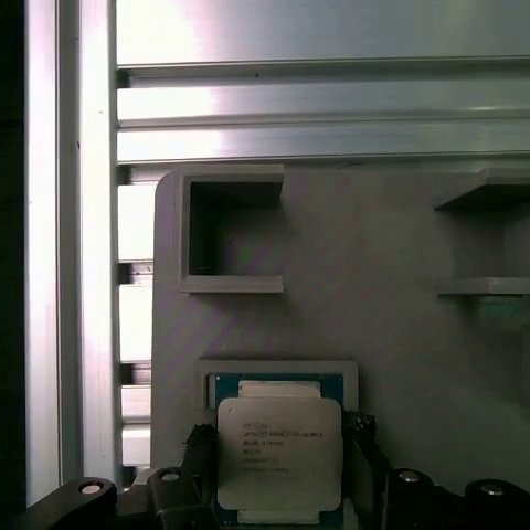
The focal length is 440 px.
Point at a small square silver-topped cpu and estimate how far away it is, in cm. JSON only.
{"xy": [281, 458], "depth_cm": 14.7}
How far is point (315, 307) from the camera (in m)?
0.168
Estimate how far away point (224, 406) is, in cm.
14.9
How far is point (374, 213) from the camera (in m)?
0.169
